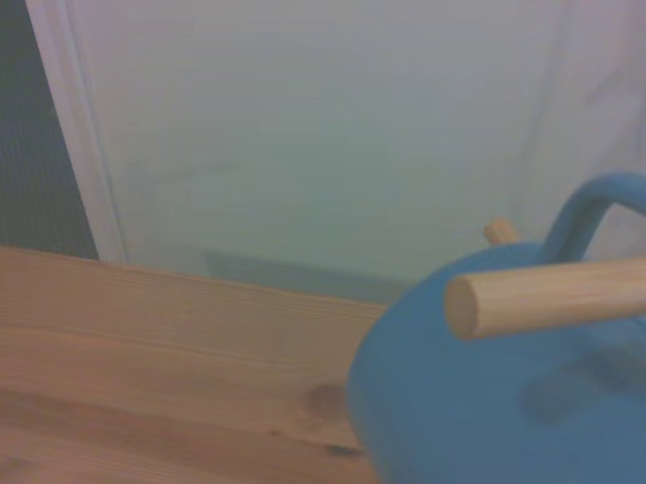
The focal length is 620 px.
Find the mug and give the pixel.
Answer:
[505,403]

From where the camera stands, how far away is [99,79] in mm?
741

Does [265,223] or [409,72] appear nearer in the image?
[409,72]

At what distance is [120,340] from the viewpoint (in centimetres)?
47.9

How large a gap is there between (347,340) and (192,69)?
15.51 inches

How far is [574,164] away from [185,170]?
1.576 feet

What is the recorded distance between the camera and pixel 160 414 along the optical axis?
0.435m

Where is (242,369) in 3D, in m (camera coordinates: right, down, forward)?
(-0.059, 0.093, 0.465)

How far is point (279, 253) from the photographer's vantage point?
895 mm

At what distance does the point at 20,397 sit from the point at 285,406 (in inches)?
7.30

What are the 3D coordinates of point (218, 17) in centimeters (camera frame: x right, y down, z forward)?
(-10.9, -24.3, 66.6)

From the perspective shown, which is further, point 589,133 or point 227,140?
point 227,140

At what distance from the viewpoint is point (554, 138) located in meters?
0.701

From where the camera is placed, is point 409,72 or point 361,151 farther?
point 361,151

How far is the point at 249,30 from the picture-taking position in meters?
0.670

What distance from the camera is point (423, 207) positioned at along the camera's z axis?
796mm

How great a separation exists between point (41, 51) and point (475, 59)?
484 mm

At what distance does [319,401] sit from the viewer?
44.8 centimetres
